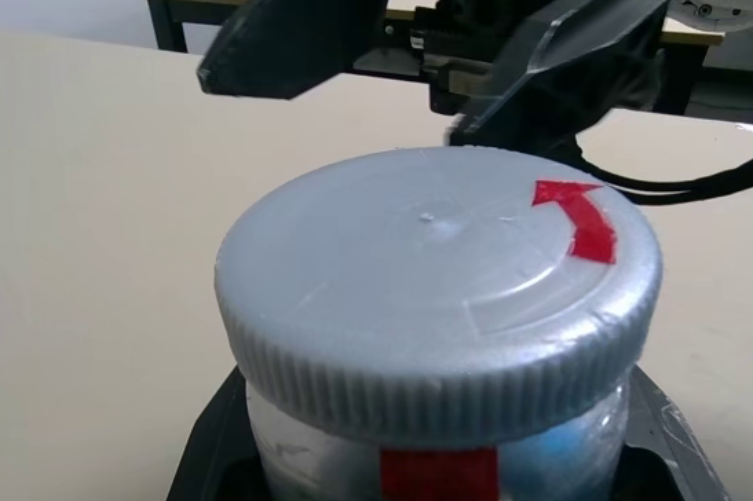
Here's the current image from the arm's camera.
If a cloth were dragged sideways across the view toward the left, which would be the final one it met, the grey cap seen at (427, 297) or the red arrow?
the grey cap
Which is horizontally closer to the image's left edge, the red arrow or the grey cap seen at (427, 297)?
the grey cap
